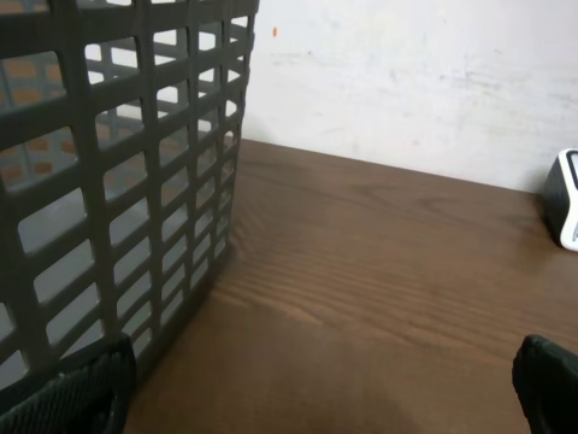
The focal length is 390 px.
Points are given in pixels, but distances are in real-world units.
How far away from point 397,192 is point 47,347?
0.452 m

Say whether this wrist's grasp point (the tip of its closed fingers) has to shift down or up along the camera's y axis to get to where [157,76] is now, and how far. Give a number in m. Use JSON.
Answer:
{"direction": "up", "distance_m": 0.091}

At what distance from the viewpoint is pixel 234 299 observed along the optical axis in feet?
1.108

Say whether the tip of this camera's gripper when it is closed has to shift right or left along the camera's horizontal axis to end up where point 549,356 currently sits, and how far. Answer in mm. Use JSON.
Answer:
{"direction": "right", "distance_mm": 48}

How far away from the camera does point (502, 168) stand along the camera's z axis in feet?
1.821

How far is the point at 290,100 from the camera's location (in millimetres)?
598

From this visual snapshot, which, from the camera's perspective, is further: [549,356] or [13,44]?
[13,44]

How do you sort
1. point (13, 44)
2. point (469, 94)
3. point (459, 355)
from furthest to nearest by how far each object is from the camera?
point (469, 94) → point (459, 355) → point (13, 44)

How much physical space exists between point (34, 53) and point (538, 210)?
0.578 metres

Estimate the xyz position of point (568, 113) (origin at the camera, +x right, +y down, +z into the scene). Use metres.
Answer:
(0.379, -0.140, 0.496)

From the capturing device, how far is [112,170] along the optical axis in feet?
0.567

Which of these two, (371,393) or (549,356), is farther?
(371,393)

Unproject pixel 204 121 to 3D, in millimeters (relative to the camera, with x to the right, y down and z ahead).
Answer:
(-49, -56, 234)

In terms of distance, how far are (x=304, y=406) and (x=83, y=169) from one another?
0.202 m

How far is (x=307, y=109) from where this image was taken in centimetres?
59.7

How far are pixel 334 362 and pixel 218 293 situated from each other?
0.116m

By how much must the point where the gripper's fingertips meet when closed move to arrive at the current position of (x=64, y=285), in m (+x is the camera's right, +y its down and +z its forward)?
(-0.091, -0.008, 0.059)

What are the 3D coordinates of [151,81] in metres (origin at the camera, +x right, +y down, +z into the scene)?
(-0.055, -0.054, 0.161)

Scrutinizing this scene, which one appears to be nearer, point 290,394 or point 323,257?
point 290,394

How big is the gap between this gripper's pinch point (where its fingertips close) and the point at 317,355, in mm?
211

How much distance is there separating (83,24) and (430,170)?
1.784 feet

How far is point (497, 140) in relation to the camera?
21.18 inches

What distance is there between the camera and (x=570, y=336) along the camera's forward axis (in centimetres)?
32.1

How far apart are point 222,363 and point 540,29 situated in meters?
0.527

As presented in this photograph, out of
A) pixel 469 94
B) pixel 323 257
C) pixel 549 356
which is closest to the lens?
pixel 549 356

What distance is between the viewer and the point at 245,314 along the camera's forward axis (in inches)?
12.80

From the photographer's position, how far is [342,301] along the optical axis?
0.342m
